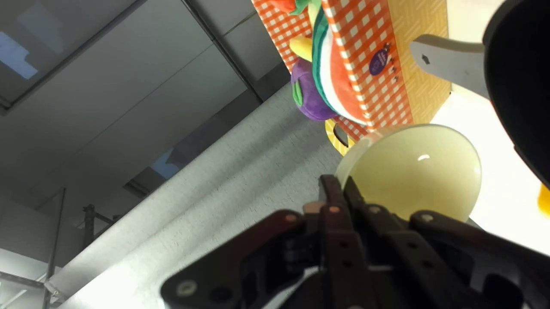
In terms of distance from the camera, does the black pot at (527, 81) exceed the white bowl at (420, 171)?
Answer: No
Depth to the orange-and-white checkered box at (386, 96), please. In m, please. Tell me briefly.
Answer: Close to 0.26 m.
Is the point at (13, 51) more remote from the camera than the point at (105, 207)?
Answer: No
Could you work out the distance between the orange-and-white checkered box at (386, 96) and the point at (141, 103)? In m, please. Answer in a sentence.
Answer: That's roughly 2.54 m.
distance camera the point at (187, 137)
In m, please. Tell me briefly.
Answer: Roughly 2.85 m from the viewpoint.
Is the point at (342, 271) located more distant from the camera compared to the point at (141, 103)?
Answer: No
